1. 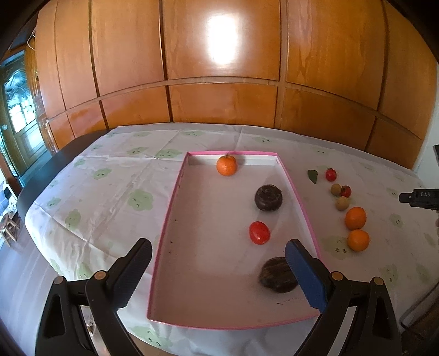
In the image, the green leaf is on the right.
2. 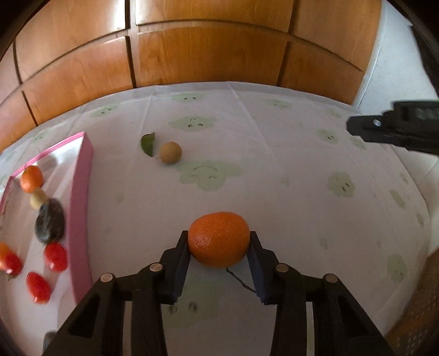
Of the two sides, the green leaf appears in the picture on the left.
